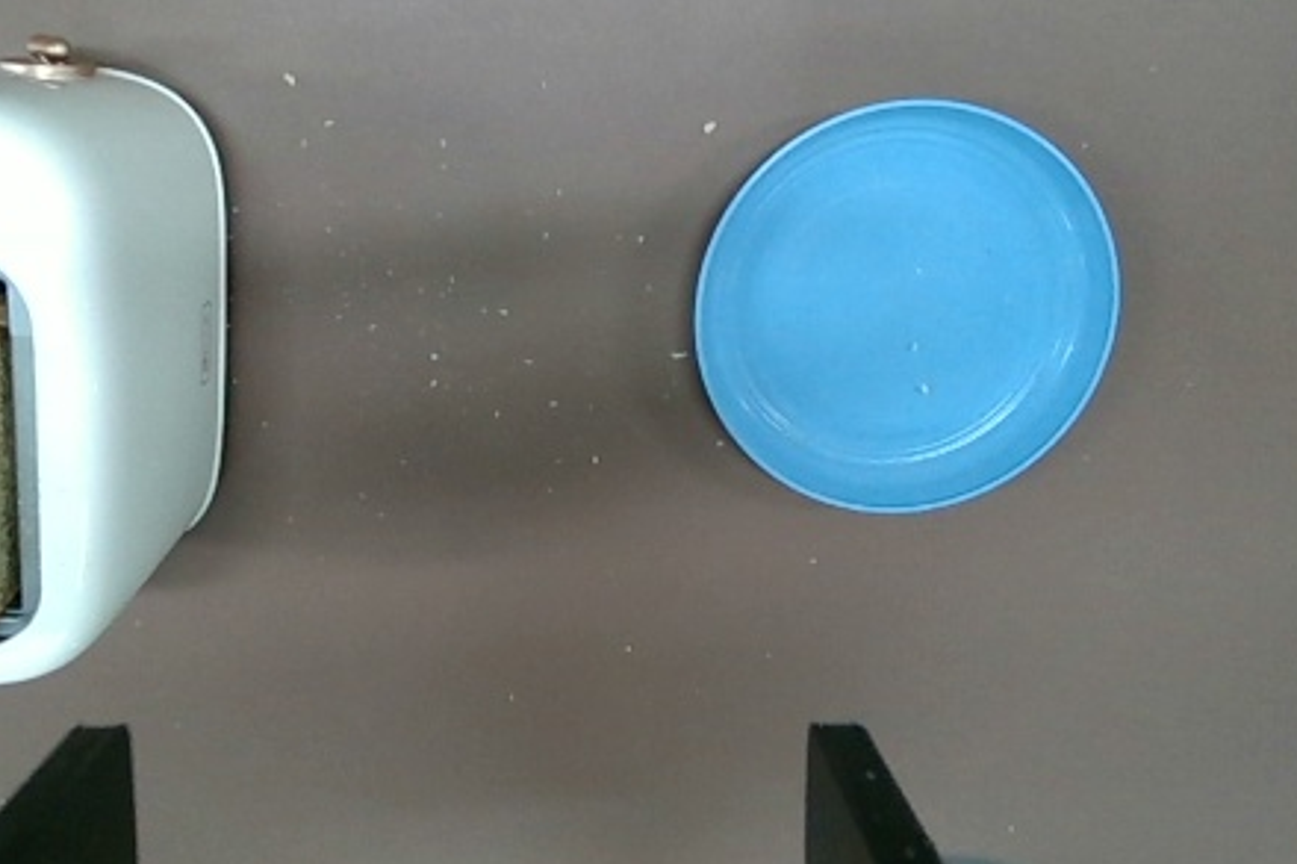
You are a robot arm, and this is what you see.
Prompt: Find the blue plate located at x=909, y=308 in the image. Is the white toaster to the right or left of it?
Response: left

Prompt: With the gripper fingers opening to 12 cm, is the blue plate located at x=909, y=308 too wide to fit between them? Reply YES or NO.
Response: YES

